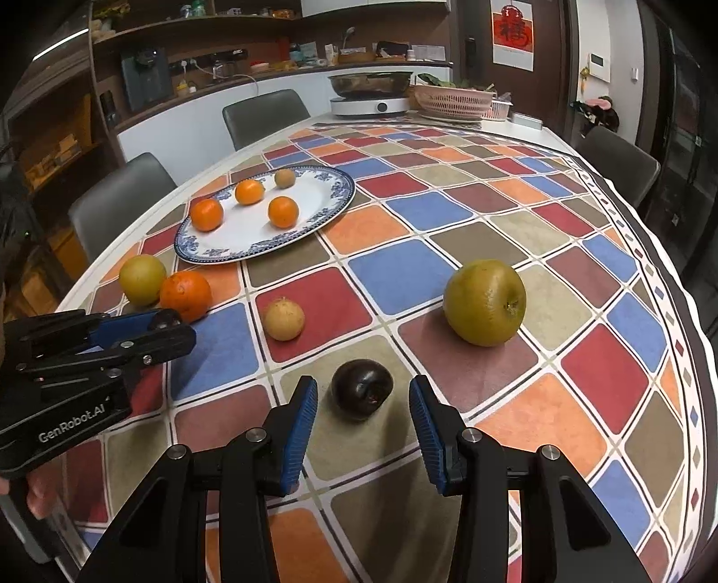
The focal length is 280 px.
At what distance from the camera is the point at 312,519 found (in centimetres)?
9.9

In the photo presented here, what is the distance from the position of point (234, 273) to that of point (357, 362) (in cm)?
15.3

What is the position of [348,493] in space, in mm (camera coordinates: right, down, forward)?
(-7, 86, 107)

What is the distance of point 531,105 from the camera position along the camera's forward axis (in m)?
1.442

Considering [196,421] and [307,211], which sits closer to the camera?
[196,421]

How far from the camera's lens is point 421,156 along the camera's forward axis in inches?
15.20

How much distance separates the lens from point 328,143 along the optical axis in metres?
0.483

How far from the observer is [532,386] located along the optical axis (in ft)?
0.438

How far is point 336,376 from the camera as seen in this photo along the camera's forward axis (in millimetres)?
130

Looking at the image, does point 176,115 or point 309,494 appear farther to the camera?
point 176,115

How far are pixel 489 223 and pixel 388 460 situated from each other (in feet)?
0.753

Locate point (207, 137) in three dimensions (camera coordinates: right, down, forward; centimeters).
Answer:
(-67.4, -74.1, 89.0)

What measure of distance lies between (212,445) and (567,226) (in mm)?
376

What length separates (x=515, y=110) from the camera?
153.7 centimetres

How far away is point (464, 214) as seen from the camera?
0.839ft

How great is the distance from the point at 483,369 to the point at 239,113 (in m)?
1.028

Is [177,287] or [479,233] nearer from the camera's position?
[177,287]
